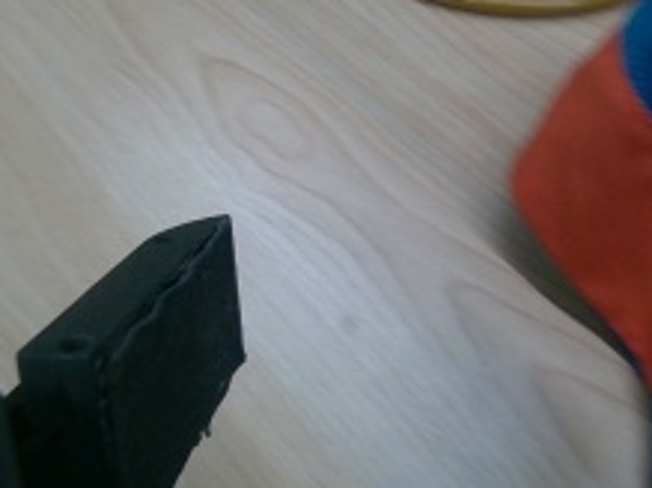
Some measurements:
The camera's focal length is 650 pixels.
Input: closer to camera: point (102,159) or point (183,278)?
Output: point (183,278)
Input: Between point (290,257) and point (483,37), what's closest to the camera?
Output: point (290,257)
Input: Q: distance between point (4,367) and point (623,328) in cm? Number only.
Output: 13.8
